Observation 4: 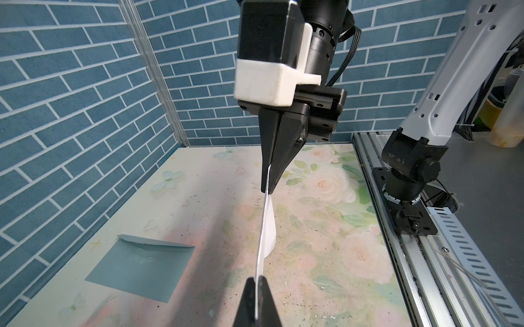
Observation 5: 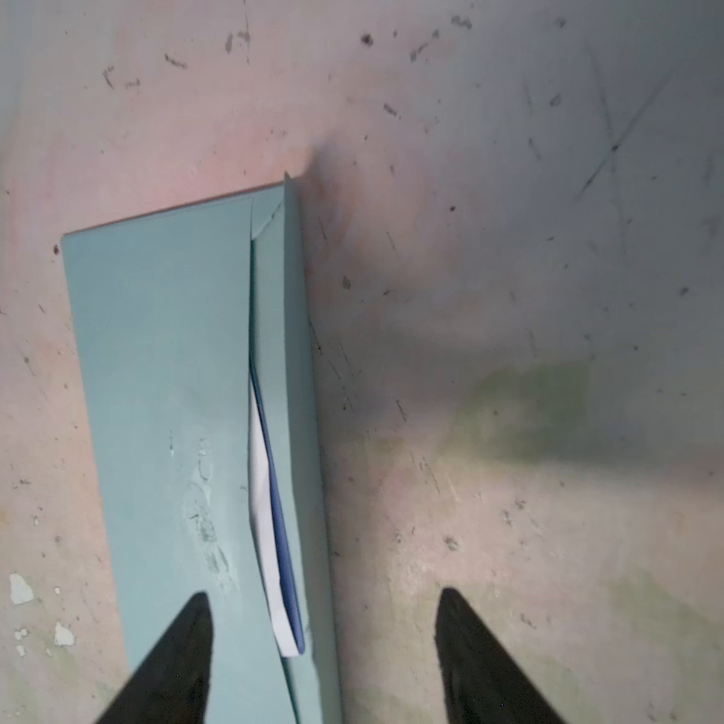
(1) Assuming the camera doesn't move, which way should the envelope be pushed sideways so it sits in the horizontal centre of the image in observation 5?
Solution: Right
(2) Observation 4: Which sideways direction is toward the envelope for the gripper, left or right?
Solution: Left
